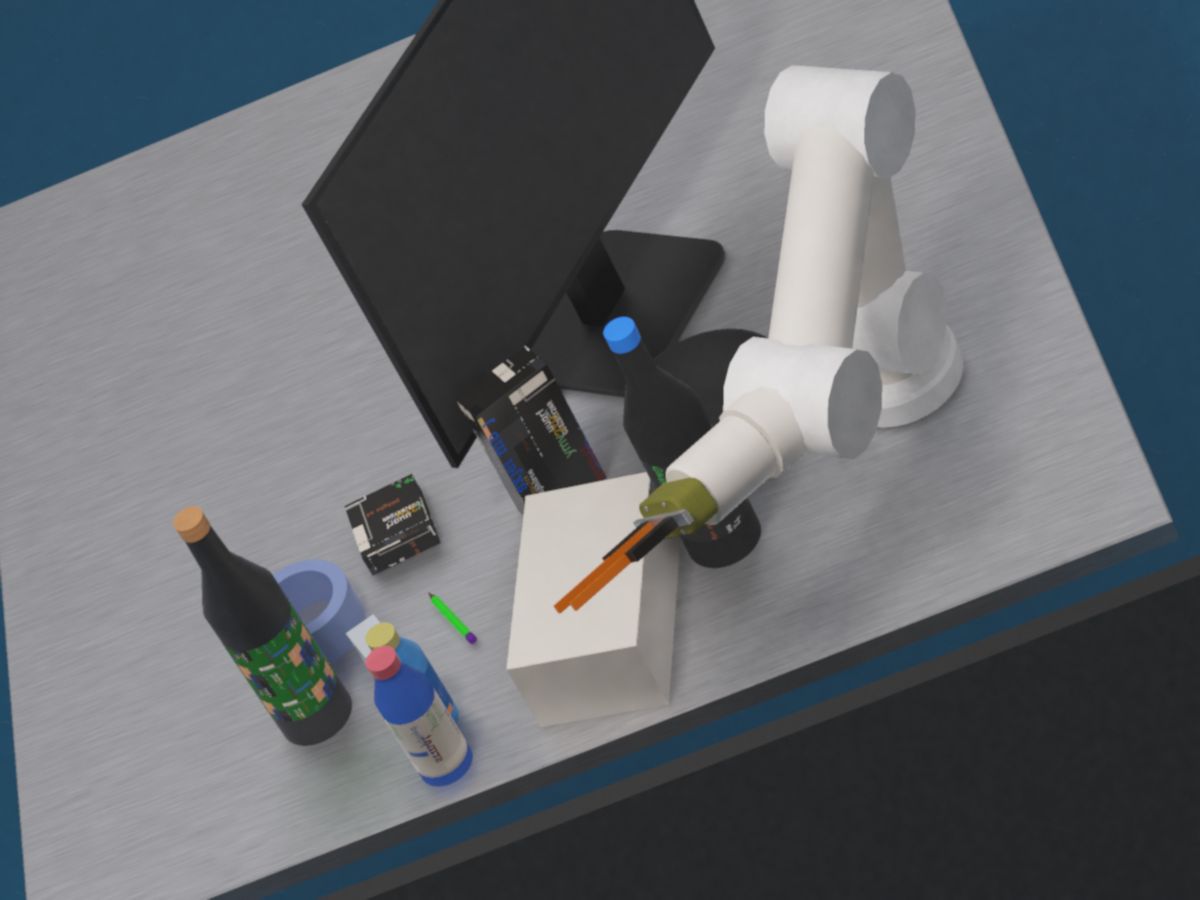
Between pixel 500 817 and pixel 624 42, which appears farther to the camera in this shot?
pixel 500 817

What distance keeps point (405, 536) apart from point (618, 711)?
1.154ft

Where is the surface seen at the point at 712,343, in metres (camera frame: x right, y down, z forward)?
(0.114, -0.108, 3.693)

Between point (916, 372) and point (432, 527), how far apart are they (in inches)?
20.58

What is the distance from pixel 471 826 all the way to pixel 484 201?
1101 millimetres

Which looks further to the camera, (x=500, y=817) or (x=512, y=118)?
(x=500, y=817)

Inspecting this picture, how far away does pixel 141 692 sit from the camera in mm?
3690

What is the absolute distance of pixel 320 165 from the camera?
417.5 centimetres

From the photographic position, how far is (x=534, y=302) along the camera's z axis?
12.050 ft

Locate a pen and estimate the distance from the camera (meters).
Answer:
(453, 619), 3.588 meters

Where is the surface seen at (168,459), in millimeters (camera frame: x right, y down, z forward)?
(-465, 10, 3920)

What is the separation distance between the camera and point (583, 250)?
373.5 centimetres

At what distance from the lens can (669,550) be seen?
3521 mm

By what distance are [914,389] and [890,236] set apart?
16.1cm

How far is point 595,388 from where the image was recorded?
374.2cm

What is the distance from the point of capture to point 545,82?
364.2 centimetres

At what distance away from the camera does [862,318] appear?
3494 mm

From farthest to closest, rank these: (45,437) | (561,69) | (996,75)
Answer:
(996,75)
(45,437)
(561,69)

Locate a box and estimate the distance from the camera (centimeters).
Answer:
[608, 630], 338.7 centimeters
